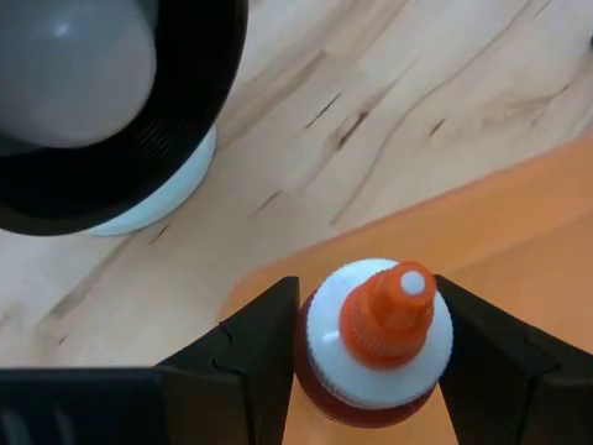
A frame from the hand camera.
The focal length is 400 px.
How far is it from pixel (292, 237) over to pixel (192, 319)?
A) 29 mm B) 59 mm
B
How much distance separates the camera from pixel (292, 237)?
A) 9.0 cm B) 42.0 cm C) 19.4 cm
C
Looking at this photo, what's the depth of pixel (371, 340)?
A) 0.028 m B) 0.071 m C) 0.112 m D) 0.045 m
B
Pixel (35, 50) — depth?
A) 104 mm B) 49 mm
A
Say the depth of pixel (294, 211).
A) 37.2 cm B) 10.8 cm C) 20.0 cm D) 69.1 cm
C
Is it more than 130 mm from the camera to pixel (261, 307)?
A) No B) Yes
A
